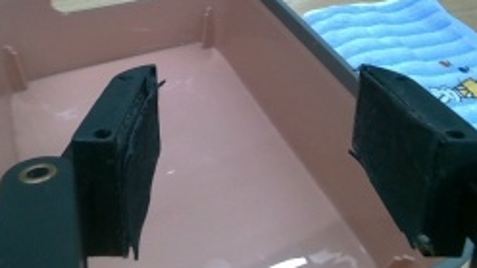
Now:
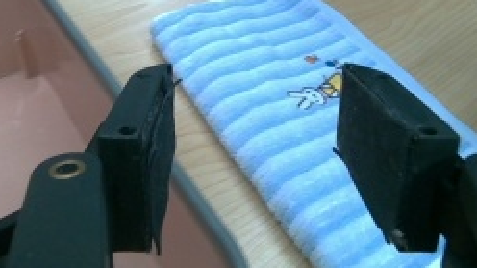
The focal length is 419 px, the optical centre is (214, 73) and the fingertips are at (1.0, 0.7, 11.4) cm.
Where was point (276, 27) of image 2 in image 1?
[411, 34]
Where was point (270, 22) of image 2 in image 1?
[404, 28]
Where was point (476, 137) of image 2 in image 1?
out of view
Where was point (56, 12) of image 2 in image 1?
out of view
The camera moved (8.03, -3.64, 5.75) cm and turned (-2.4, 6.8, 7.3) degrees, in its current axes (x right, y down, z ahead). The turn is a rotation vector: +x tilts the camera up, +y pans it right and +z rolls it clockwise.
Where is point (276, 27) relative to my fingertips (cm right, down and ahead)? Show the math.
Same point in image 1: (411, 34)
Lens distortion: small
With the camera's turn undone = (411, 34) rotated by (2.4, -6.8, -7.3) degrees = (347, -2)
Parallax in x = 347 − 276 = 71 px
Pixels from centre = 347 − 214 = 133 px
Depth = (focal length × move right − pixels from centre × move ahead) ÷ parallax = (419 × 8.03 − 133 × 5.75) ÷ 71 = (3364.57 − 764.75) ÷ 71 = 2599.82 ÷ 71 = 36.6 cm
Right of the camera = (x − centre x) × depth ÷ focal length = (276 − 214) × 36.6 ÷ 419 = 5.4 cm
Down from the camera = (y − centre y) × depth ÷ focal length = (27 − 73) × 36.6 ÷ 419 = -4.0 cm
Offset = (right, down, depth) − fingertips = (5.4, -4.0, 36.6) − (1.0, 0.7, 11.4) = (4.4, -4.7, 25.2) cm
Is that point where the fingertips would close? no
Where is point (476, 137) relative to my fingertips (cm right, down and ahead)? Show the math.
Same point in image 1: out of view, so can't triangulate
Estimated depth ≈ 28.1 cm
Right of the camera ≈ 17.8 cm
Down from the camera ≈ 4.3 cm
Offset = (right, down, depth) − fingertips = (17.8, 4.3, 28.1) − (1.0, 0.7, 11.4) = (16.8, 3.6, 16.7) cm
Is that point where the fingertips would close? no
